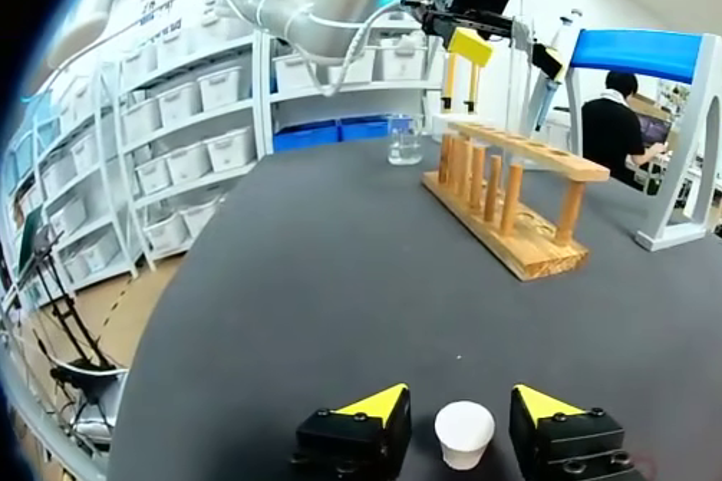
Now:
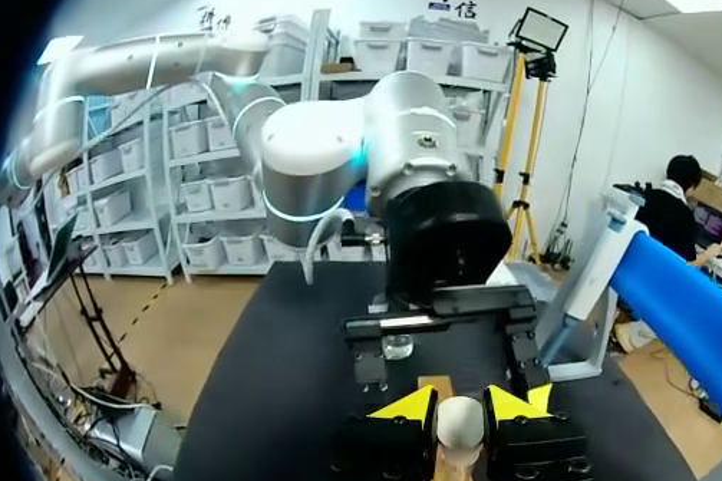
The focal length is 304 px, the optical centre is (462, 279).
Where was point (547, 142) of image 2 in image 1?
[486, 77]
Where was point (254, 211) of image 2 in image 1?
[214, 176]
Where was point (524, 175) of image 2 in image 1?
[469, 104]
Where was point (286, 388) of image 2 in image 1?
[309, 188]
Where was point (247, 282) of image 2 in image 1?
hidden
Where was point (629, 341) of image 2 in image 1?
hidden
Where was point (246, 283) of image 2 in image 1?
hidden
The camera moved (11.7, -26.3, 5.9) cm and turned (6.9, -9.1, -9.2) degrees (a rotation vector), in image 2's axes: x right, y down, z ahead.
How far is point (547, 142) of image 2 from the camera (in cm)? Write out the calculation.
Same point in image 1: (486, 77)
Lens distortion: too large to triangulate
Estimated depth ~ 224.4 cm
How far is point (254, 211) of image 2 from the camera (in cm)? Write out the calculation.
Same point in image 1: (214, 176)
Lens distortion: too large to triangulate
Estimated depth ~ 158.1 cm
